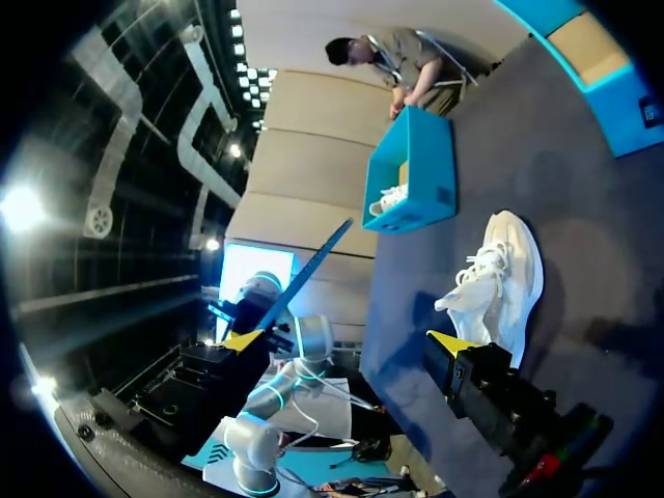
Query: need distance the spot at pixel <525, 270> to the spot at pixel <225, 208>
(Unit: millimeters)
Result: About 7067 millimeters.
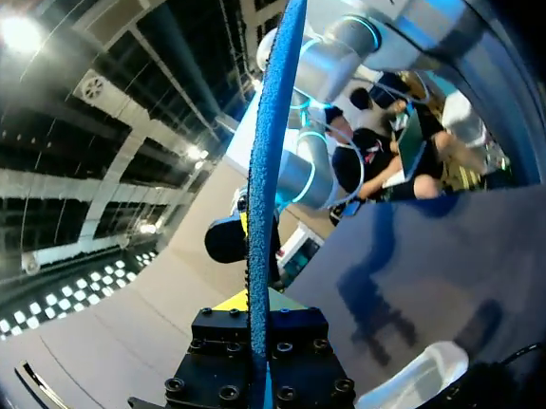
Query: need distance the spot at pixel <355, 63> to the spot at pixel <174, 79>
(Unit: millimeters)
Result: About 6062 millimeters.
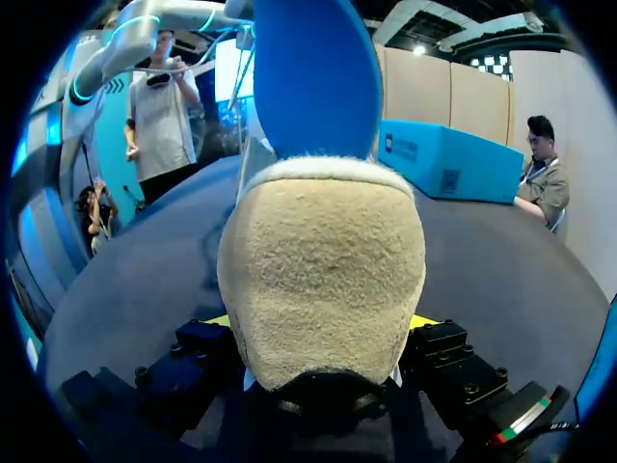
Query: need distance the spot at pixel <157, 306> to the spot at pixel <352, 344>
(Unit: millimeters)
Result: About 189 millimeters.
